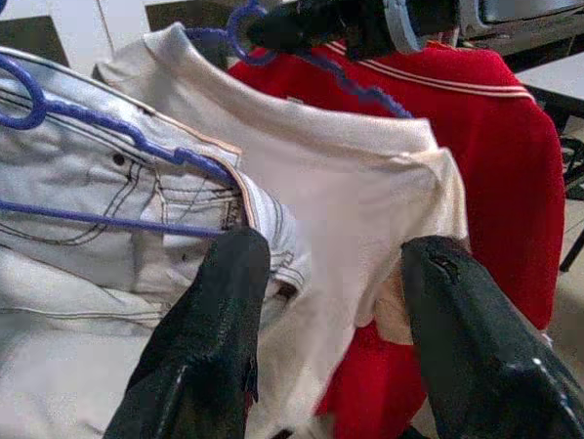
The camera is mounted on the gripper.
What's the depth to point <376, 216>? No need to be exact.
approx. 33 cm
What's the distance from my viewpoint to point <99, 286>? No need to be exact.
approx. 31 cm
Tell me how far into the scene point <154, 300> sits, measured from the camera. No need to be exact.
approx. 31 cm
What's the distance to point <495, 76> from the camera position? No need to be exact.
approx. 35 cm
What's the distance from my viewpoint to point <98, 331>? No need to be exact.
approx. 31 cm
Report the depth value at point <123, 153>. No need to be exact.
approx. 23 cm
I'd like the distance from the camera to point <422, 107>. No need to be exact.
approx. 37 cm
